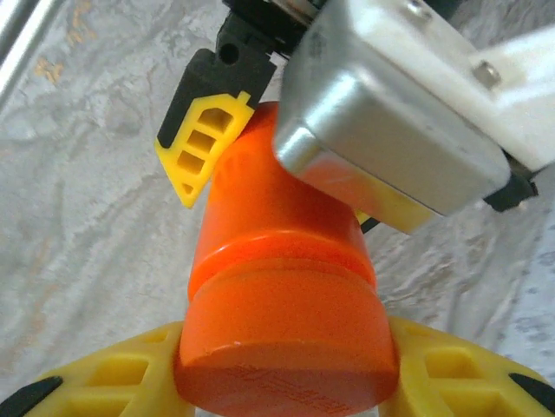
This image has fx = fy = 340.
the spot at pixel [88, 21] depth from viewpoint (inches):
10.4
depth to the spot at pixel [117, 129] (inches):
11.1
Euclidean distance the spot at pixel [342, 243] to the spot at pixel [243, 286] (inches):
1.0
